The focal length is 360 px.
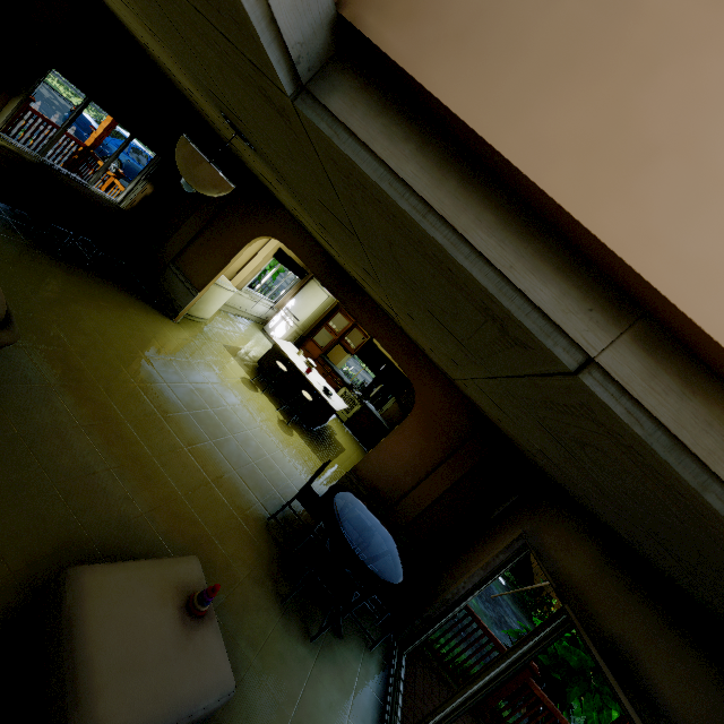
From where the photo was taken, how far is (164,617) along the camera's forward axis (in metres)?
2.23

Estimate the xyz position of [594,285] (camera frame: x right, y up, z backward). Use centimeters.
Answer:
(52, 17, -81)

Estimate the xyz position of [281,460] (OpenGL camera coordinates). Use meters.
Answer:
(-1.28, -1.57, -5.75)

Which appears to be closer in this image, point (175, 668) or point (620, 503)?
point (620, 503)

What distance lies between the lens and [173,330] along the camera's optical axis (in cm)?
618

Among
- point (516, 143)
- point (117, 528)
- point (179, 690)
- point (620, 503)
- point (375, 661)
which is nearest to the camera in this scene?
point (516, 143)

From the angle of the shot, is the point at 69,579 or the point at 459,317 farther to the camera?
the point at 69,579

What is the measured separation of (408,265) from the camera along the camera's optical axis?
4.54 feet

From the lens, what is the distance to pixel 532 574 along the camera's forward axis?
13336mm

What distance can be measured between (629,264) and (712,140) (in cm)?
28

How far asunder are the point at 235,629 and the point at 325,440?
16.6 feet

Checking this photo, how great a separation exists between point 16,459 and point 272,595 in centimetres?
246

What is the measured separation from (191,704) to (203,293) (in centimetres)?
575

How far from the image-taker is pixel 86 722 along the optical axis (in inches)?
64.6

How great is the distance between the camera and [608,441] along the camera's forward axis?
1022mm

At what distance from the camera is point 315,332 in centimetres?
1050

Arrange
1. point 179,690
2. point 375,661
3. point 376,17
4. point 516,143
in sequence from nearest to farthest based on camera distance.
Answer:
point 516,143
point 376,17
point 179,690
point 375,661

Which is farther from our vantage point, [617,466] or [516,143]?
[617,466]

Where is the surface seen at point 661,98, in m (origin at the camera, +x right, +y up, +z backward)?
(0.60, 0.53, -0.73)

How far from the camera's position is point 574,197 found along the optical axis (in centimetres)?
75

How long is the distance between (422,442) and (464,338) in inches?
164

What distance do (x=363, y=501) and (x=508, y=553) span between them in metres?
1.88

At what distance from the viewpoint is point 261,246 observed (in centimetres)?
833
